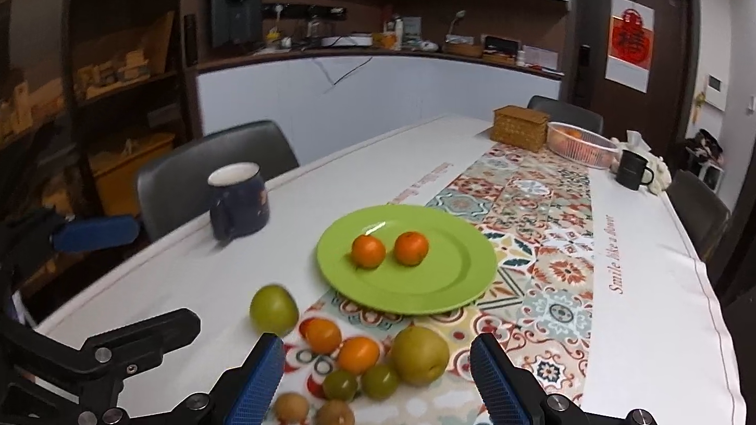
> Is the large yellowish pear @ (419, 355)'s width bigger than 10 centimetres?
no
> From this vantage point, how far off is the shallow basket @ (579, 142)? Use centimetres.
Looks like 75 centimetres.
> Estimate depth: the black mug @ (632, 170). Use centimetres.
Close to 66 centimetres.
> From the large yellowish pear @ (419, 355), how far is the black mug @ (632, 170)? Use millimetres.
That's roughly 848 millimetres.
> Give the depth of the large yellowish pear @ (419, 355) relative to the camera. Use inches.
About 9 inches from the camera.
